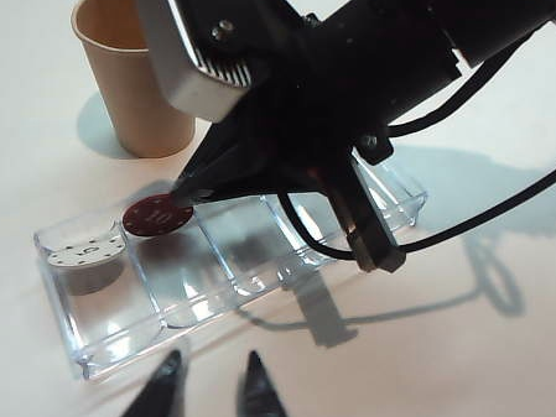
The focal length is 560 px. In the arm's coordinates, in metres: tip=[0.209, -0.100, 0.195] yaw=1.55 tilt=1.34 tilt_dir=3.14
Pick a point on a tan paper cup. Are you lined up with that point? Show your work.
Tan paper cup: at (128, 73)
Spot straight below the gripper: below the picture
Offset right in the picture: about -0.071 m
Offset up in the picture: about 0.205 m
Picture right, in the arm's axes = (cos(yaw), sin(yaw)) = (cos(1.55), sin(1.55)) = (0.021, 1.000)
Picture up, in the arm's axes = (-sin(yaw), cos(yaw)) = (-1.000, 0.021)
Move = offset right * picture right + offset up * picture up = -0.071 * (0.021, 1.000) + 0.205 * (-1.000, 0.021) = (-0.206, -0.067) m
Goal = tip + move = (0.209, -0.100) + (-0.206, -0.067) = (0.003, -0.167) m
Length of the move = sqrt((-0.206)^2 + (-0.067)^2) = 0.217 m
Lined up (within 0.02 m)? 0.217 >= 0.02, so no
